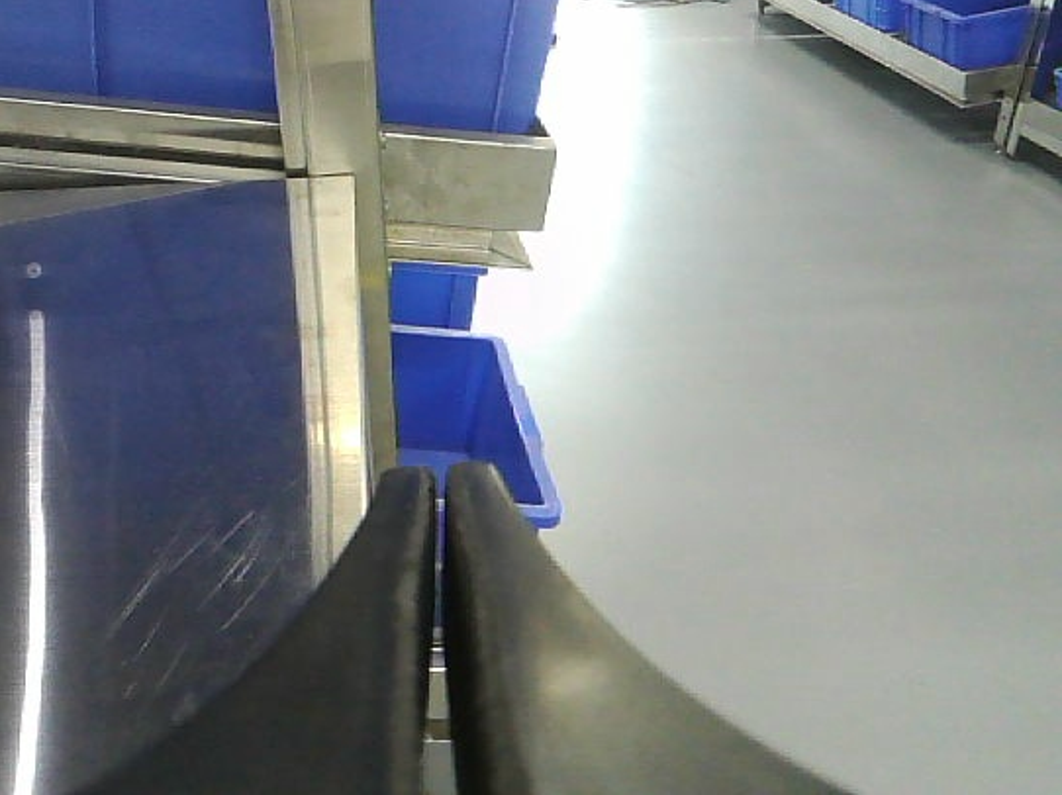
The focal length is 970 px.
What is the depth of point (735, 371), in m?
1.82
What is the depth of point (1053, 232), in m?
2.28
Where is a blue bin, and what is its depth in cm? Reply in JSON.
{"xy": [463, 408], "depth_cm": 109.0}
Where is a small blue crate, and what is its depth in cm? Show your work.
Position in the image: (972, 22)
Endpoints: (906, 35), (1031, 14)
Span in pixels = sqrt((1031 - 906)^2 + (35 - 14)^2) = 127 px
Real span ≈ 34.0 cm
Distance = focal length * real span / span in pixels = 970 * 34.0 / 127 = 259.7 cm
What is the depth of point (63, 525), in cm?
34.1
